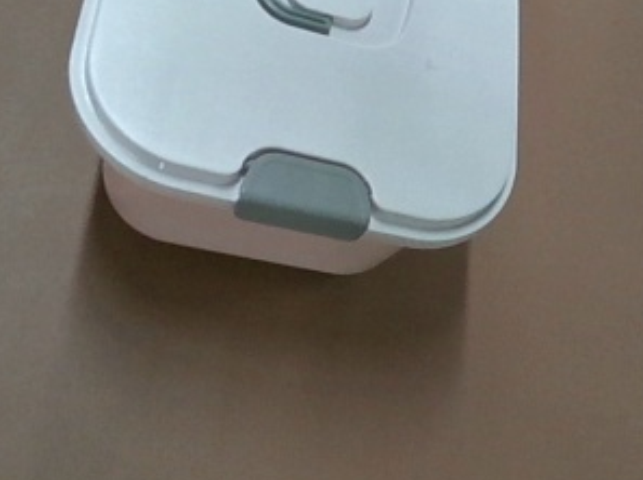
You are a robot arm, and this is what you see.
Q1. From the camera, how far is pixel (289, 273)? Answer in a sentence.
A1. Pixel (289, 273) has a depth from the camera of 56.4 cm.

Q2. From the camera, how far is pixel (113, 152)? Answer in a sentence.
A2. Pixel (113, 152) has a depth from the camera of 40.5 cm.

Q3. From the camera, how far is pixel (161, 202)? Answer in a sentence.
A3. Pixel (161, 202) has a depth from the camera of 43.9 cm.

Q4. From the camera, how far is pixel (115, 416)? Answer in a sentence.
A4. Pixel (115, 416) has a depth from the camera of 50.1 cm.

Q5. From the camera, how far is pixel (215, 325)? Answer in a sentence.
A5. Pixel (215, 325) has a depth from the camera of 53.7 cm.

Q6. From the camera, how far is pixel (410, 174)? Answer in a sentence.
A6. Pixel (410, 174) has a depth from the camera of 44.2 cm.

